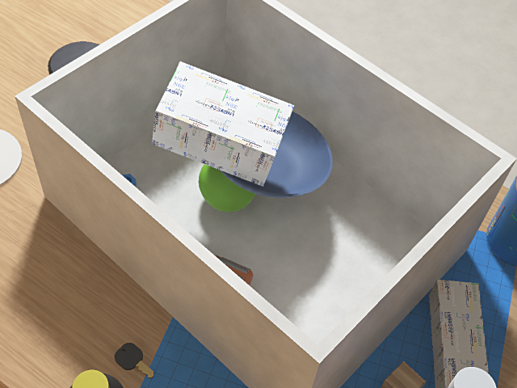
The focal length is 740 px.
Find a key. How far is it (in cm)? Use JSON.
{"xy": [132, 359], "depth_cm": 75.6}
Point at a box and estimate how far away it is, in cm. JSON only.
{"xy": [220, 123], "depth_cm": 72.3}
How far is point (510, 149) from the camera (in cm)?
200.3
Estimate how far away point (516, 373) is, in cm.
77.6
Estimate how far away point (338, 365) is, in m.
0.67
